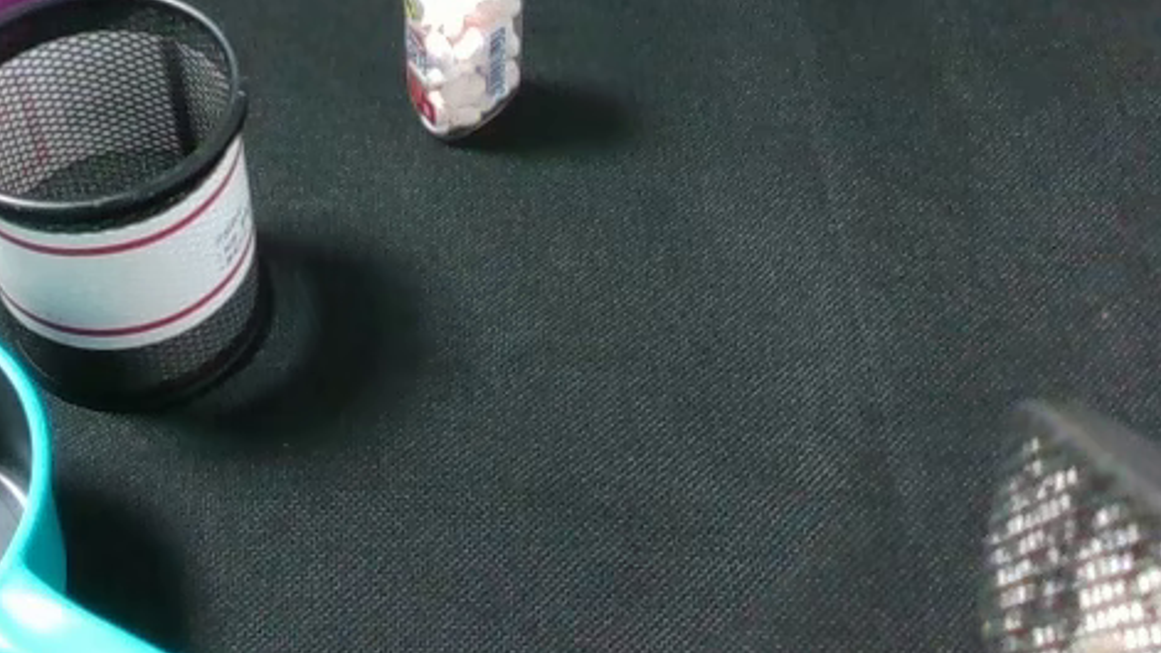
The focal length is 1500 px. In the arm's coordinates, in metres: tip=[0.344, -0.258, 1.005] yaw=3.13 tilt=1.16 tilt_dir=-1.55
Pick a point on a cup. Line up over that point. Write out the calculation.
Cup: at (85, 121)
Where the gripper would land: below the image
Offset right in the image ≈ -0.091 m
Offset up in the image ≈ 0.246 m
Image right, in the arm's axes = (cos(yaw), sin(yaw)) = (cos(3.13), sin(3.13)) = (-1.000, 0.012)
Image up, in the arm's axes = (-sin(yaw), cos(yaw)) = (-0.012, -1.000)
Move = offset right × image right + offset up × image up = -0.091 × (-1.000, 0.012) + 0.246 × (-0.012, -1.000) = (0.088, -0.247) m
New position = tip + move = (0.344, -0.258) + (0.088, -0.247) = (0.432, -0.505) m
Distance to move = √(0.088² + (-0.247)²) = 0.262 m
Lined up before moving (within 0.02 m)? 0.262 ≥ 0.02, so no
